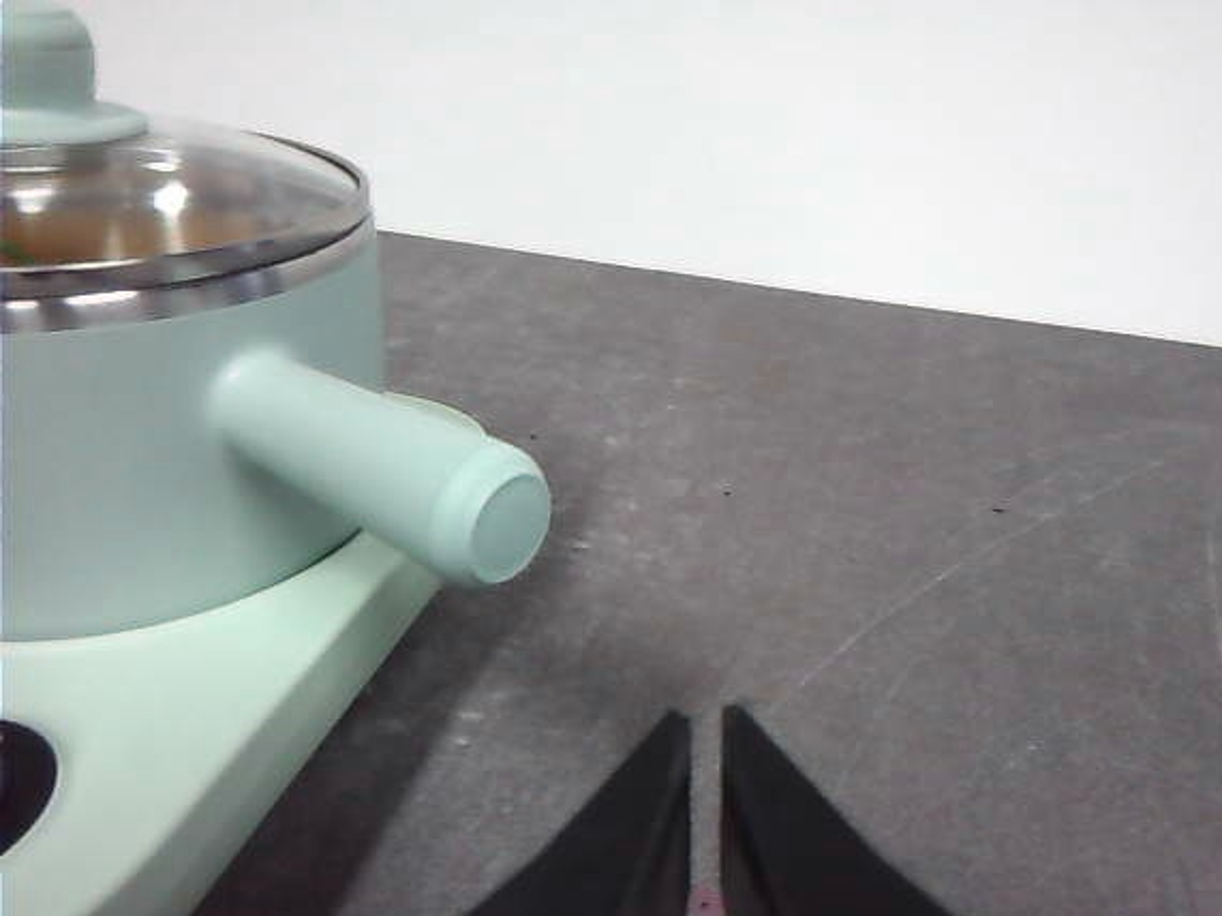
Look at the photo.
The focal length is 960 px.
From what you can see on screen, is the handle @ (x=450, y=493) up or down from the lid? Down.
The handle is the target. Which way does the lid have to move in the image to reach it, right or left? Right.
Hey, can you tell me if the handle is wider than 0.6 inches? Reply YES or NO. YES.
